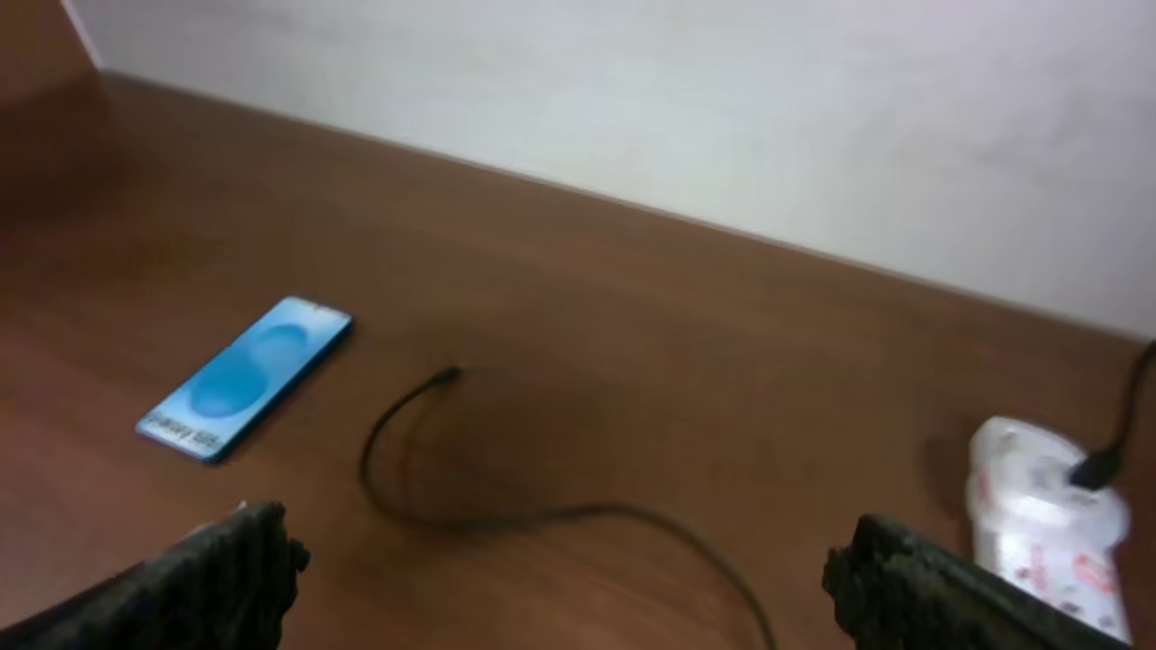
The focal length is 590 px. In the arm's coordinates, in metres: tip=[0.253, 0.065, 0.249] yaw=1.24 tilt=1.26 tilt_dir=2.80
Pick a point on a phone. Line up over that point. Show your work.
Phone: at (210, 412)
Going straight down, the gripper lands: below the image
Offset right in the image: about -0.259 m
Offset up in the image: about 0.221 m
Image right, in the arm's axes = (cos(yaw), sin(yaw)) = (cos(1.24), sin(1.24)) = (0.325, 0.946)
Image up, in the arm's axes = (-sin(yaw), cos(yaw)) = (-0.946, 0.325)
Move = offset right * image right + offset up * image up = -0.259 * (0.325, 0.946) + 0.221 * (-0.946, 0.325) = (-0.293, -0.173) m
Goal = tip + move = (0.253, 0.065) + (-0.293, -0.173) = (-0.040, -0.108) m
Length of the move = sqrt((-0.293)^2 + (-0.173)^2) = 0.340 m
Lined up before moving (within 0.02 m)? 0.340 >= 0.02, so no
